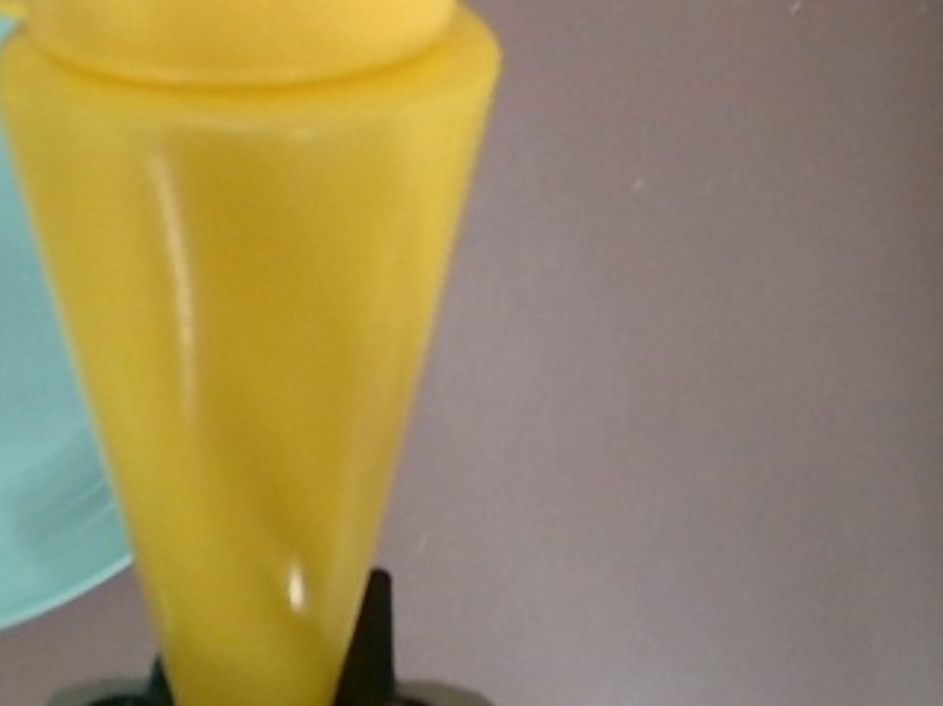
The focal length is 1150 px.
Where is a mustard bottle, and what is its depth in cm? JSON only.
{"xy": [247, 69], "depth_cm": 10.8}
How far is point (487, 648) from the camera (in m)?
0.456
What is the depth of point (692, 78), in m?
0.354
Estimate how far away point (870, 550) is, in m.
0.521
